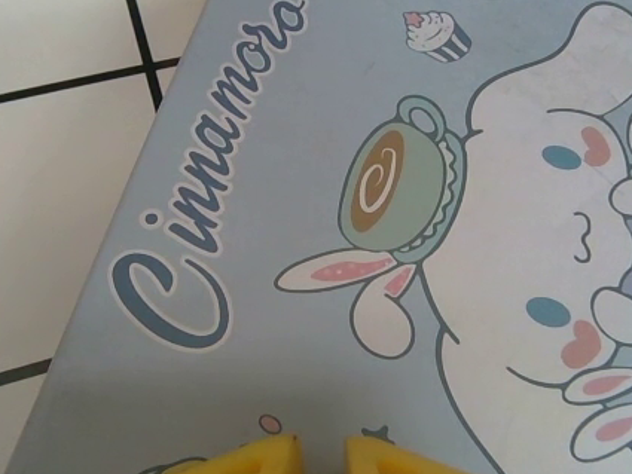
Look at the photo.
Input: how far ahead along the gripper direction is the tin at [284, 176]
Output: 0.039 meters
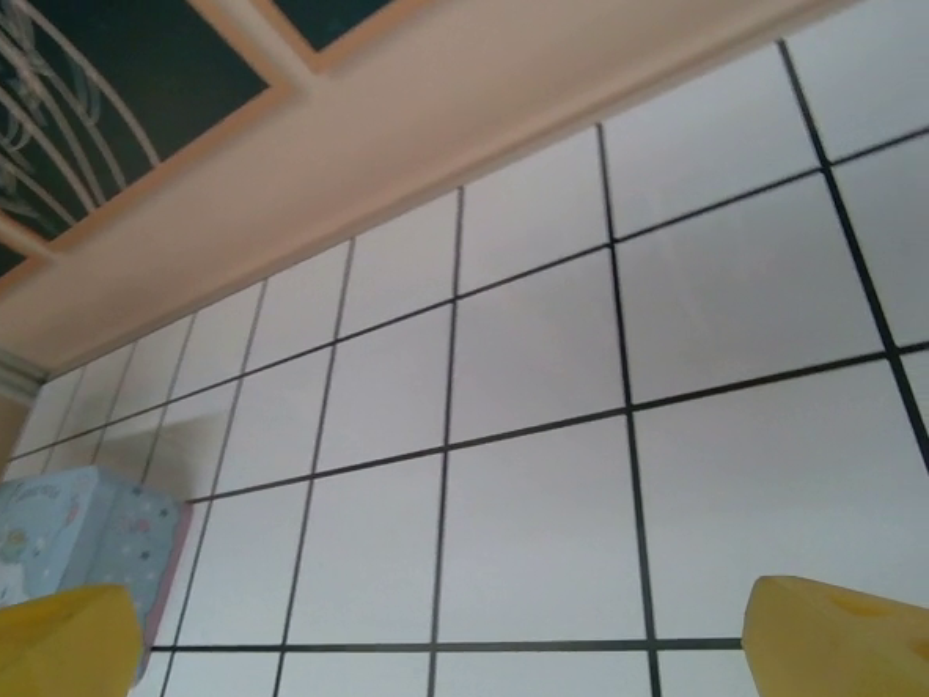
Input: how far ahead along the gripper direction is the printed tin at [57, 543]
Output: 0.231 meters
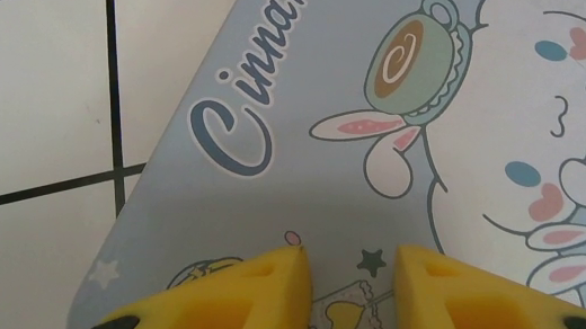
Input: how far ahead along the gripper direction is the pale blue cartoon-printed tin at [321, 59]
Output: 0.037 meters
